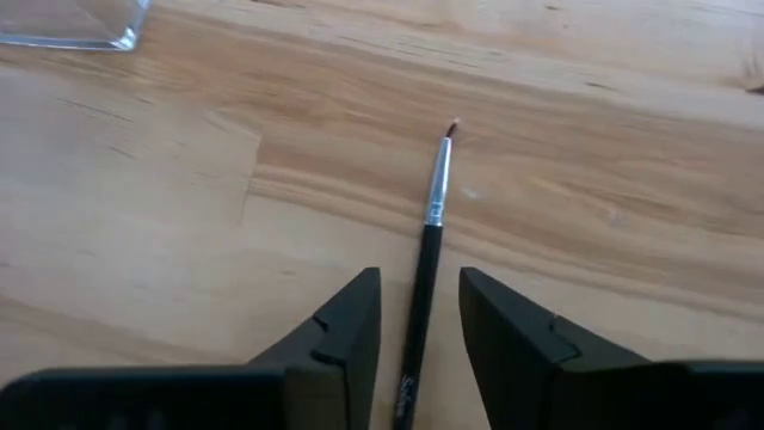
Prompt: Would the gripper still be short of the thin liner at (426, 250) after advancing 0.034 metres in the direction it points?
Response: nope

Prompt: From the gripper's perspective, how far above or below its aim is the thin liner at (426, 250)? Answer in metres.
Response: up by 0.002

